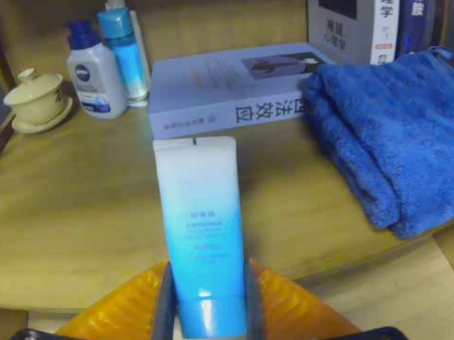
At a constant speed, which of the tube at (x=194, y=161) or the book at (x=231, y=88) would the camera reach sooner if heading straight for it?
The tube

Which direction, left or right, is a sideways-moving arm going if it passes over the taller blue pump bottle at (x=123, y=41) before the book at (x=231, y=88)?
Right

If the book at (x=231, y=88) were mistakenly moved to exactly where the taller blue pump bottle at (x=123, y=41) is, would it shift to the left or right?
Left

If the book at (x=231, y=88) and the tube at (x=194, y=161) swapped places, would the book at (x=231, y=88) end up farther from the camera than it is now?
No

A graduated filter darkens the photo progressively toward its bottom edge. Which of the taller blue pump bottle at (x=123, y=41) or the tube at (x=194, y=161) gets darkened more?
The tube

